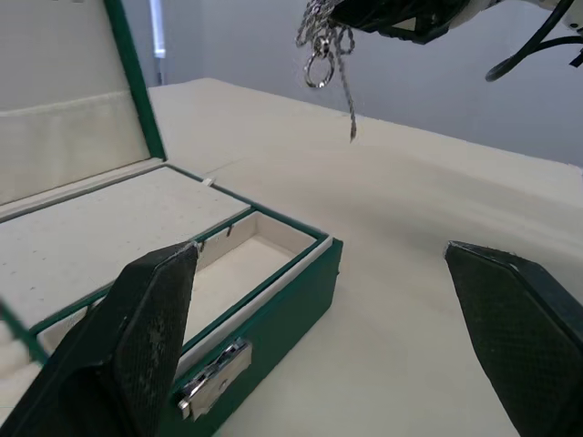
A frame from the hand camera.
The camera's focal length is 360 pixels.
(1) Which one is closer to the lens, the spot at (512,359) or the spot at (27,357), in this image? Use a full sentence.
Solution: Checking the spot at (512,359) against the spot at (27,357), the one with less depth is the spot at (512,359).
(2) Which one is closer to the lens, the spot at (146,130) or the spot at (163,212), in this image? Use a full sentence.
Solution: Checking the spot at (146,130) against the spot at (163,212), the one with less depth is the spot at (163,212).
(3) Which one is closer to the lens, the spot at (104,271) or the spot at (110,188), in this image? Use a full sentence.
Solution: Checking the spot at (104,271) against the spot at (110,188), the one with less depth is the spot at (104,271).
(4) how far is the spot at (25,112) from the spot at (146,130) in real life
I need it in millimeters. Use a full sentence.
Solution: The actual distance between the spot at (146,130) and the spot at (25,112) is close to 84mm.
